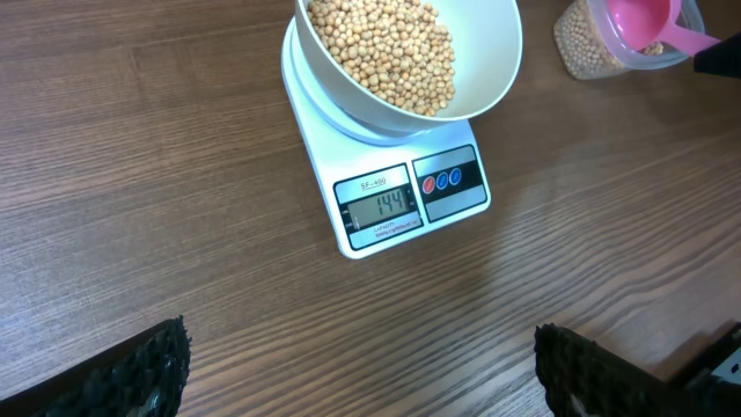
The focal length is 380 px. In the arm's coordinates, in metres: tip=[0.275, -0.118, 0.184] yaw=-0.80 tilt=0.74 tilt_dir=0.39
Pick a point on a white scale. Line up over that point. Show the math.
White scale: pixel (405, 189)
Where the gripper would land: (282, 308)
Error right in the image ≈ 0.092 m
Error up in the image ≈ 0.096 m
Image right, in the arm's axes = (cos(yaw), sin(yaw)) = (cos(-0.80), sin(-0.80)) = (0.697, -0.717)
Image up, in the arm's axes = (-sin(yaw), cos(yaw)) = (0.717, 0.697)
Move = error right × image right + error up × image up = 0.092 × (0.697, -0.717) + 0.096 × (0.717, 0.697) = (0.133, 0.001) m
New position = tip + move = (0.275, -0.118) + (0.133, 0.001) = (0.408, -0.117) m
Length of the move = √(0.133² + 0.001²) = 0.133 m
Lined up already (within 0.02 m)? 0.133 ≥ 0.02, so no
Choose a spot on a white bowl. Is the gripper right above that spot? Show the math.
White bowl: pixel (482, 21)
Where the gripper would land: (282, 308)
Error right in the image ≈ 0.134 m
Error up in the image ≈ 0.224 m
Image right, in the arm's axes = (cos(yaw), sin(yaw)) = (cos(-0.80), sin(-0.80)) = (0.697, -0.717)
Image up, in the arm's axes = (-sin(yaw), cos(yaw)) = (0.717, 0.697)
Move = error right × image right + error up × image up = 0.134 × (0.697, -0.717) + 0.224 × (0.717, 0.697) = (0.254, 0.060) m
New position = tip + move = (0.275, -0.118) + (0.254, 0.060) = (0.529, -0.058) m
Length of the move = √(0.254² + 0.060²) = 0.261 m
Lined up (within 0.02 m)? 0.261 ≥ 0.02, so no
